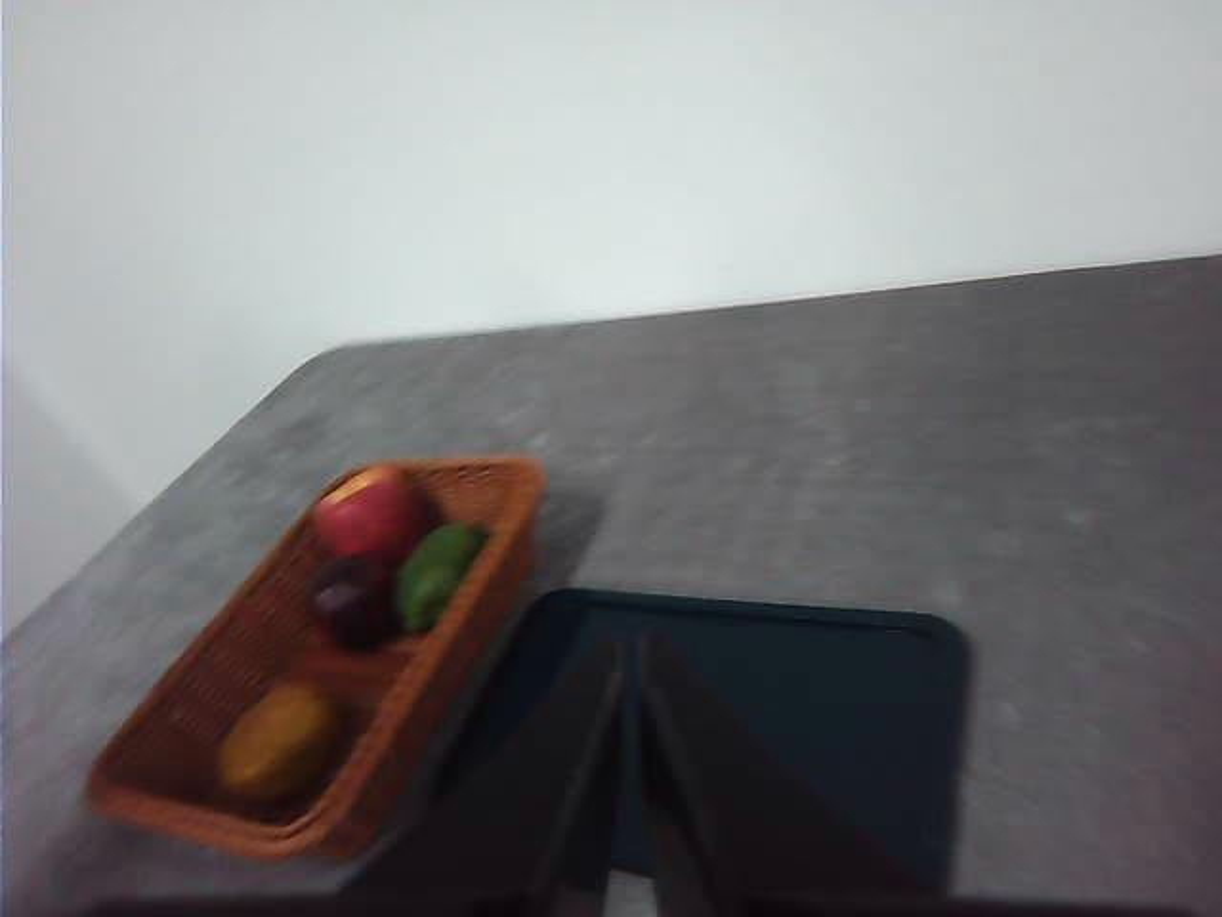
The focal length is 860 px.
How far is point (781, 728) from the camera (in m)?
0.437
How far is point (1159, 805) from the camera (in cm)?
35.6
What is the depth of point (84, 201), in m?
1.040
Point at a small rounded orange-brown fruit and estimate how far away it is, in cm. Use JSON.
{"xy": [279, 742], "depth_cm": 47.8}
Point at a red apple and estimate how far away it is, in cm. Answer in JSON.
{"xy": [373, 512], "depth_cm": 59.3}
